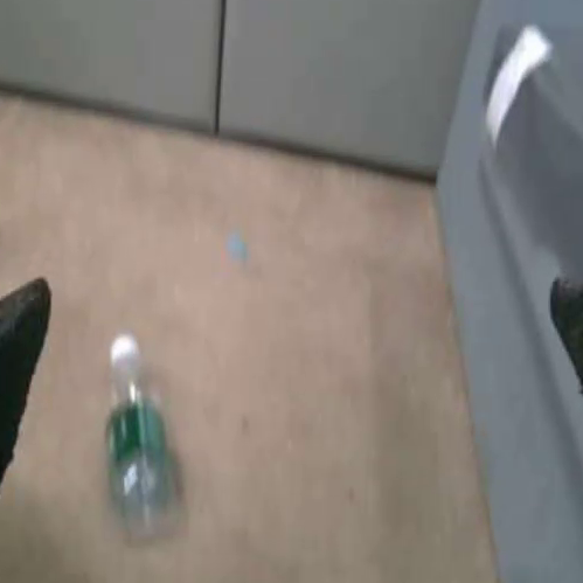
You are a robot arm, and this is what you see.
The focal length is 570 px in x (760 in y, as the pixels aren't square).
Query: What width must the gripper clear to close on the bottle at column 141, row 464? Answer in a sentence.
Result: The real-world width of the bottle at column 141, row 464 is close to 57 mm.
Query: Report the depth value at the bottle at column 141, row 464. Answer in a sentence.
Result: The distance from the camera to the bottle at column 141, row 464 is 522 mm.
